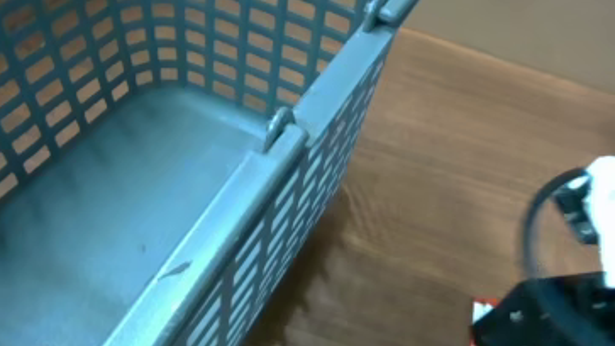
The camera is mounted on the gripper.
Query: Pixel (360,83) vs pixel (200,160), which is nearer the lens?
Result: pixel (360,83)
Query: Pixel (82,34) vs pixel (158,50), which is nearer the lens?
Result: pixel (82,34)
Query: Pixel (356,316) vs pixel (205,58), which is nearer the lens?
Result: pixel (356,316)
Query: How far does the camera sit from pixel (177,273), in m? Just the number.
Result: 0.159
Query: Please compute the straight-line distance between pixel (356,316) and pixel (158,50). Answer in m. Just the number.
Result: 0.322
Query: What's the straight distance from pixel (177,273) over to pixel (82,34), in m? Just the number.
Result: 0.390
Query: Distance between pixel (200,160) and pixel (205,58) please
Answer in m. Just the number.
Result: 0.101
